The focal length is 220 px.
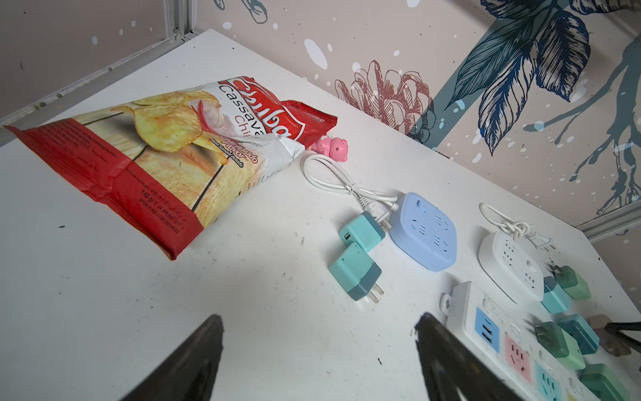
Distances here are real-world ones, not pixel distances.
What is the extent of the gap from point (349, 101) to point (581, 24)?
42.6cm

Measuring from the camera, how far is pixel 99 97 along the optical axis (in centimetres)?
26.6

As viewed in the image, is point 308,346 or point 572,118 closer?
point 308,346

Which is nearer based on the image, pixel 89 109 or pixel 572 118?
pixel 89 109

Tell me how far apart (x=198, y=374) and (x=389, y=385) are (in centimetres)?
21.1

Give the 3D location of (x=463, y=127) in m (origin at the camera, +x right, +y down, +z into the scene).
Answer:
(0.352, -0.156, 0.551)

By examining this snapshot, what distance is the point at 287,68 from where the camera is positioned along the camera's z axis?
1.676 ft

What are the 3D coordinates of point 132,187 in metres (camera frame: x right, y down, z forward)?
(-0.151, -0.006, 0.182)

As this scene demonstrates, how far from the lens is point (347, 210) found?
32.7cm

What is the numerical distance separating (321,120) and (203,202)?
207mm

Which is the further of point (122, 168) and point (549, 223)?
point (549, 223)

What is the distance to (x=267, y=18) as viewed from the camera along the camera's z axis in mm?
452

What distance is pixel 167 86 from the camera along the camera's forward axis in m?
0.320

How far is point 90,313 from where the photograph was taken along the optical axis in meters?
0.164

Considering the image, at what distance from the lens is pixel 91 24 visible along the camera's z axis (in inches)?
12.32

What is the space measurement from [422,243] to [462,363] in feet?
0.852

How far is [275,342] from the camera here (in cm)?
20.0
